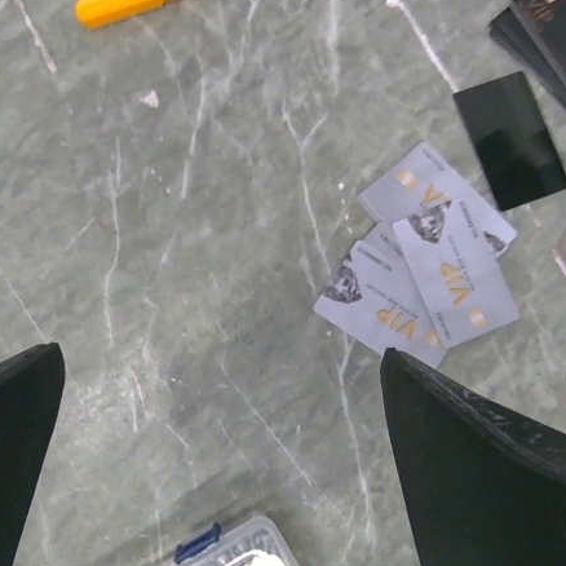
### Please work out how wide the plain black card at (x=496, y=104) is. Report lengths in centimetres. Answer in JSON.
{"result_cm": 5.1}

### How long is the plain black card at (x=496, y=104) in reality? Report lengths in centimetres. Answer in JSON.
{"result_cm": 8.4}

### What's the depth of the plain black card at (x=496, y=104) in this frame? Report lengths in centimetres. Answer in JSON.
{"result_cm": 36.9}

